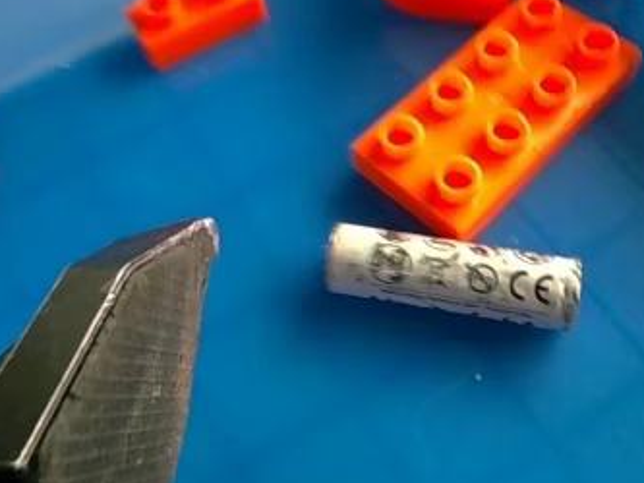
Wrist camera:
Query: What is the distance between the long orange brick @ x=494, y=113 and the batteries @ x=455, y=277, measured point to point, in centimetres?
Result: 4.5 cm
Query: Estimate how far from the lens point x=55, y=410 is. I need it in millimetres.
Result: 62 mm
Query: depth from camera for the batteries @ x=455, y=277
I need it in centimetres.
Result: 15.2 cm
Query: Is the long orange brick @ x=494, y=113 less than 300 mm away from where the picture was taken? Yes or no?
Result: yes
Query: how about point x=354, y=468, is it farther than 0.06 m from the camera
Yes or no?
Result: yes
